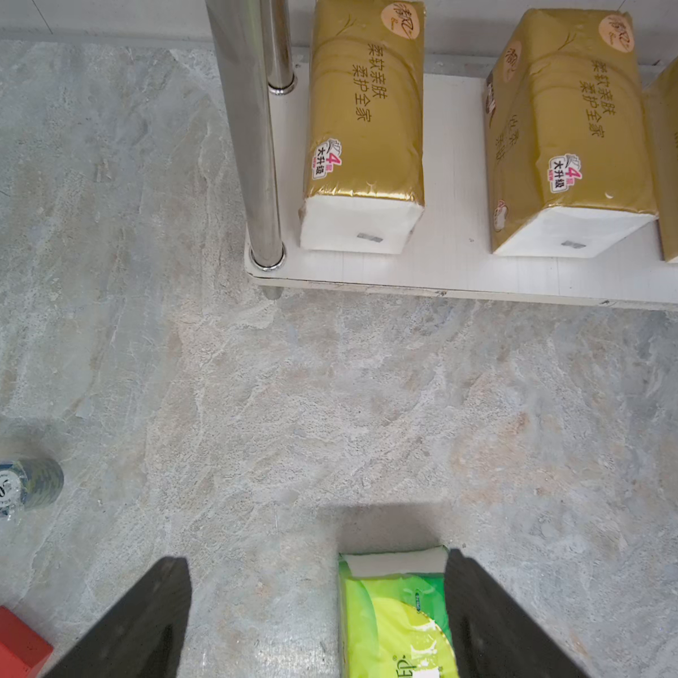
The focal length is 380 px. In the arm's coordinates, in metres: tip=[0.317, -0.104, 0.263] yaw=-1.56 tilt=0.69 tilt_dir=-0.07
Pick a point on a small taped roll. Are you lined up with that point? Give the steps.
Small taped roll: at (19, 487)
Where the gripper would land, going straight down: (301, 481)
Offset right in the image ≈ -0.215 m
Offset up in the image ≈ 0.000 m
Image right, in the arm's axes = (cos(yaw), sin(yaw)) = (cos(-1.56), sin(-1.56)) = (0.011, -1.000)
Image up, in the arm's axes = (-sin(yaw), cos(yaw)) = (1.000, 0.011)
Move = offset right × image right + offset up × image up = -0.215 × (0.011, -1.000) + 0.000 × (1.000, 0.011) = (-0.002, 0.215) m
Target = tip + move = (0.317, -0.104) + (-0.002, 0.215) = (0.315, 0.111) m
Length of the move = √((-0.002)² + 0.215²) = 0.215 m
Lined up (within 0.02 m)? 0.215 ≥ 0.02, so no
